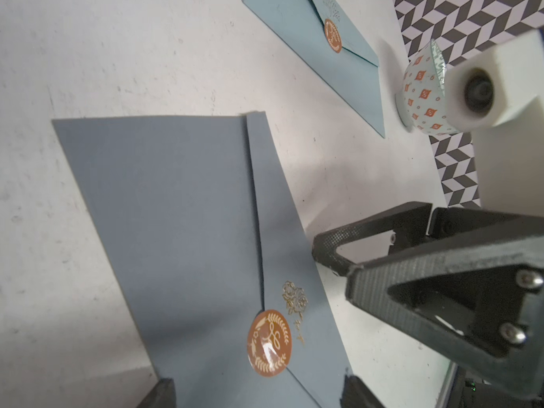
Input: In pixel coordinates with the origin at the top-left and y increasing downward, which has the smaller y value: the envelope at <182, 183> or the round orange seal at <269, 339>?
[a] the envelope
[b] the round orange seal
Output: [a]
Input: If the envelope at <182, 183> were dragged vertically to the bottom of the photo, would the bottom-left quarter contain it?
[a] yes
[b] no
Output: [a]
Input: Starting from the centre of the picture, which direction leads toward the envelope at <182, 183>, right or left?
[a] left
[b] right
Output: [a]
